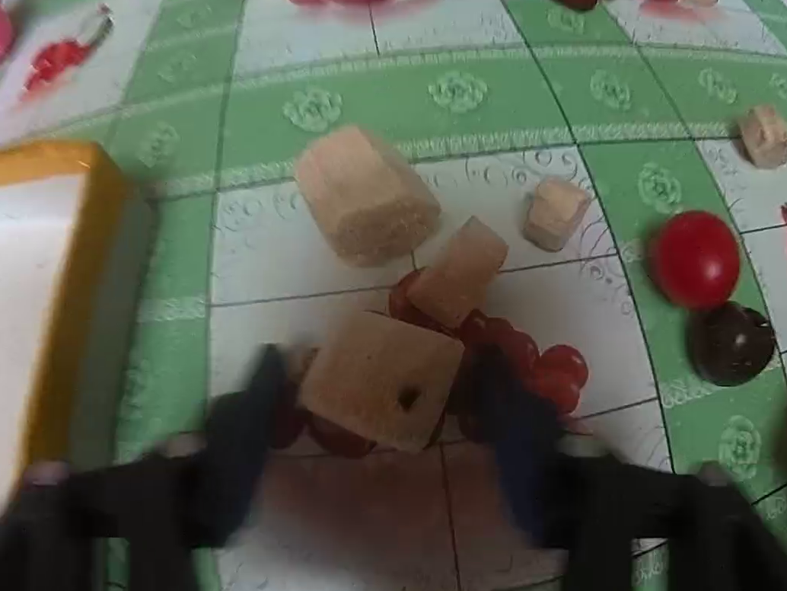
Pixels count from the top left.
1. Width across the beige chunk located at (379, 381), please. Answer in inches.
around 1.2 inches
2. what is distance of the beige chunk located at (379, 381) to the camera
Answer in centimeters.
around 9.8 centimeters
